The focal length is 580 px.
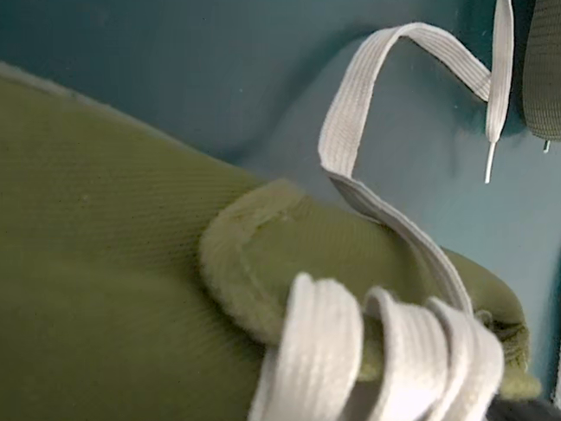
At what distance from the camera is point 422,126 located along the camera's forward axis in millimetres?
237

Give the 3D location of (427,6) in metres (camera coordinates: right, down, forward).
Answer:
(0.059, -0.076, 0.226)

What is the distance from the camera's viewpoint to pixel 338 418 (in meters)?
0.085

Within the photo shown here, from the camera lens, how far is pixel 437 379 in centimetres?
8.3

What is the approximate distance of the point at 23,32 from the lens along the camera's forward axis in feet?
0.408

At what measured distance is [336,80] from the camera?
0.190 m

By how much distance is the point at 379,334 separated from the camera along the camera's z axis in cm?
8.8

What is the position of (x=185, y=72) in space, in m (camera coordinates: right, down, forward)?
(-0.020, -0.031, 0.150)

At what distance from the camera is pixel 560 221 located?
40.2cm

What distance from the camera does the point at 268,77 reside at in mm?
169

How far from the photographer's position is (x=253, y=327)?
93mm

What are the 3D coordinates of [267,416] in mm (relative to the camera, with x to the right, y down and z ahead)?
(-1, 27, 85)
